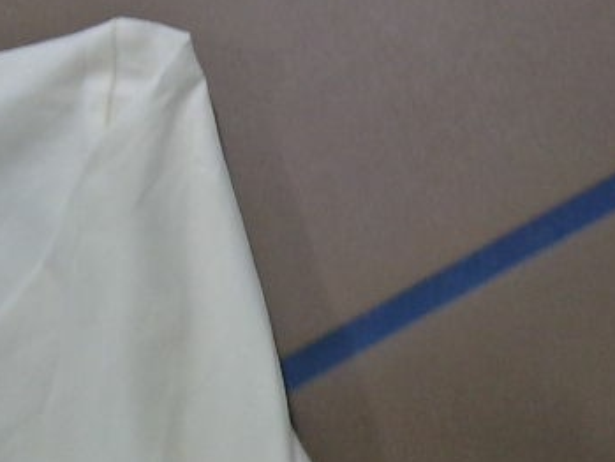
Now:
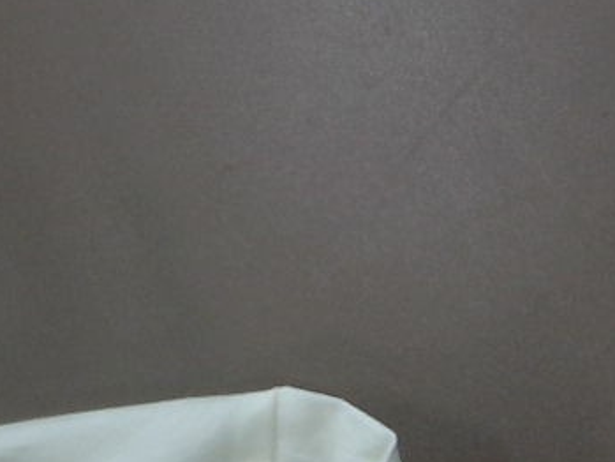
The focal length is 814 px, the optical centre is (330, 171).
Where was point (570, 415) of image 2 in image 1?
[323, 33]
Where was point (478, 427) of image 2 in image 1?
[262, 44]
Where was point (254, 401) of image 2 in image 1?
[99, 29]
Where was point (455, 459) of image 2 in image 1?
[245, 65]
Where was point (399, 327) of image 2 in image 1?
out of view
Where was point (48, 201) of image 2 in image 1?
out of view
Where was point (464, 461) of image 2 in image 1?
[251, 65]
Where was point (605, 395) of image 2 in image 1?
[348, 19]
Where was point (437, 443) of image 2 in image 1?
[234, 56]
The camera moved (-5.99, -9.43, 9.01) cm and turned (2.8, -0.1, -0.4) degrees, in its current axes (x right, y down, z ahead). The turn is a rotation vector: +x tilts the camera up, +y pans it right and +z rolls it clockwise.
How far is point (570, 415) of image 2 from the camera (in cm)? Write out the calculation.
Match in image 1: (323, 33)
Lens distortion: small
Without the rotation = (323, 33) rotated by (-2.8, 0.1, 0.4) degrees = (325, 74)
Shift in y = 74 - 415 = -341 px
Pixels from centre = 74 - 171 = -97 px
Depth = (focal length · move down - pixels from centre · move ahead) / shift = (814 · (-9.43) - (-97) · 9.01) / (-341) = (-7676.02 - (-873.97)) / (-341) = -6802.05 / (-341) = 19.9 cm
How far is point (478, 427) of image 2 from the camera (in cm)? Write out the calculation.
Match in image 1: (262, 44)
Lens distortion: small
Without the rotation = (262, 44) rotated by (-2.8, 0.1, 0.4) degrees = (265, 84)
Shift in y = 84 - 427 = -343 px
Pixels from centre = 84 - 171 = -87 px
Depth = (focal length · move down - pixels from centre · move ahead) / shift = (814 · (-9.43) - (-87) · 9.01) / (-343) = (-7676.02 - (-783.87)) / (-343) = -6892.15 / (-343) = 20.1 cm
